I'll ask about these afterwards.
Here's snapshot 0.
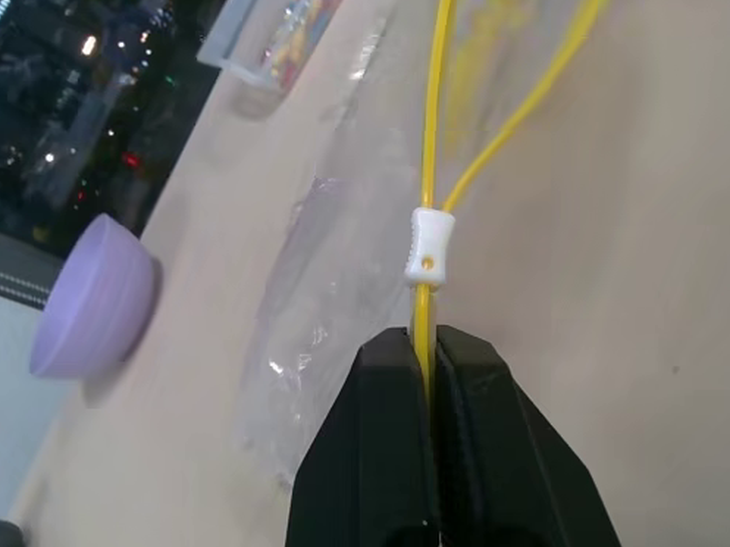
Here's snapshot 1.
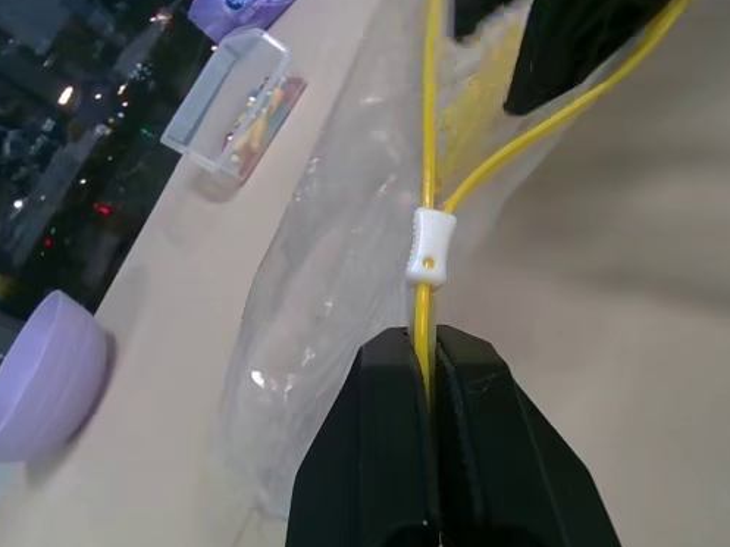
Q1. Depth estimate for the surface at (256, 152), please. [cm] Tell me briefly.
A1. Estimated at 43.7 centimeters.

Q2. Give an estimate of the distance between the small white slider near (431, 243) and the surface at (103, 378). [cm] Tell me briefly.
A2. Just about 41.2 centimeters.

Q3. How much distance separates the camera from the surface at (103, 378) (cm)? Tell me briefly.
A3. 43.7 centimeters from the camera.

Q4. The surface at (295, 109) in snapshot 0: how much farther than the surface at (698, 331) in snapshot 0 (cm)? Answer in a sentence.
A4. It's 27.3 centimeters farther away.

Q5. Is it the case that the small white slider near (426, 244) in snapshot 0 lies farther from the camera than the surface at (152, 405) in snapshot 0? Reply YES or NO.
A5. NO

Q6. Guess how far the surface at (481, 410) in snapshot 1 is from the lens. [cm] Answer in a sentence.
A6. It's roughly 6.8 centimeters from the lens.

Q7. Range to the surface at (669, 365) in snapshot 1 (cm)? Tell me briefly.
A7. Estimated at 12.8 centimeters.

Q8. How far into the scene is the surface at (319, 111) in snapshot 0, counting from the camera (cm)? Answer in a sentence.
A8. The camera is 35.9 centimeters from the surface at (319, 111) in snapshot 0.

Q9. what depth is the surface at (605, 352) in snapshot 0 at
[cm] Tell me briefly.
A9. Somewhere near 13.3 centimeters.

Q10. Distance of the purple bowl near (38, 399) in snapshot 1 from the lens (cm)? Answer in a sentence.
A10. The camera is 39.4 centimeters from the purple bowl near (38, 399) in snapshot 1.

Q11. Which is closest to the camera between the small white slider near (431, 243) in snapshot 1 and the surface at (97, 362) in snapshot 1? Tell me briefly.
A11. The small white slider near (431, 243) in snapshot 1.

